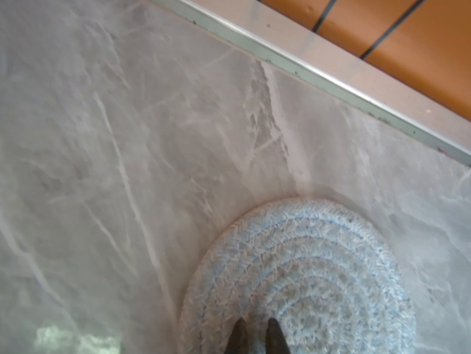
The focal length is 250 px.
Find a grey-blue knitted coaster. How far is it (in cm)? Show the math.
Pixel: (326, 282)
Edge pixels: (182, 307), (412, 307)
Apparent span = 412 − 182 = 230 px
True span ≈ 10.6 cm
Depth = focal length × true span ÷ apparent span = 250 × 10.6 ÷ 230 = 11.5 cm
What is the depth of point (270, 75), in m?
0.118
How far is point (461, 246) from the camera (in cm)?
13.7
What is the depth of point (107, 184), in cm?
9.7
